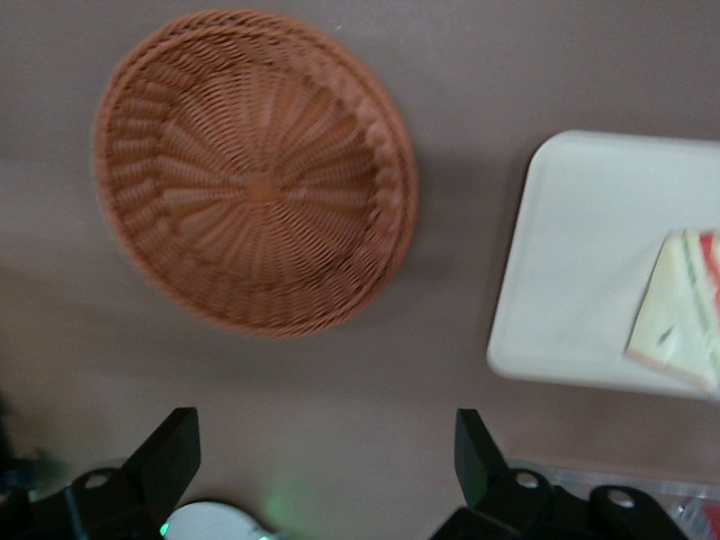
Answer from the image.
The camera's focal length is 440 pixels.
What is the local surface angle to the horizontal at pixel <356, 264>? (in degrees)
about 54 degrees
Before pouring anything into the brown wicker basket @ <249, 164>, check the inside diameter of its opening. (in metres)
about 0.275 metres
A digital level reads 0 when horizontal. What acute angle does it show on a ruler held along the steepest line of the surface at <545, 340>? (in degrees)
about 0 degrees
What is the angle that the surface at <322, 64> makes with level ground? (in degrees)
about 61 degrees
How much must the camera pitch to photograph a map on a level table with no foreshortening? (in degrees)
about 24 degrees
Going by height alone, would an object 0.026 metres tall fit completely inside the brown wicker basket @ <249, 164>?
yes
